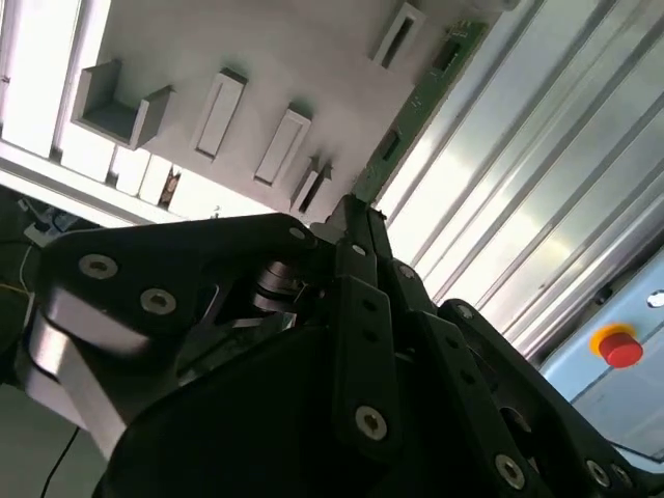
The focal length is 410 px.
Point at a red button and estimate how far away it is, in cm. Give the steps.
Position in the image: (620, 350)
Opposite edges: (608, 337), (633, 363)
Size in the image = √((633 − 608)² + (363 − 337)²) = 36 px
Actual size ≈ 2.8 cm
Depth = focal length × actual size ÷ size in the image = 410 × 2.8 ÷ 36 = 31.9 cm
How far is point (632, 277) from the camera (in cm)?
32.9
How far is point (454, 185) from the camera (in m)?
0.310
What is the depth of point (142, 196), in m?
0.308
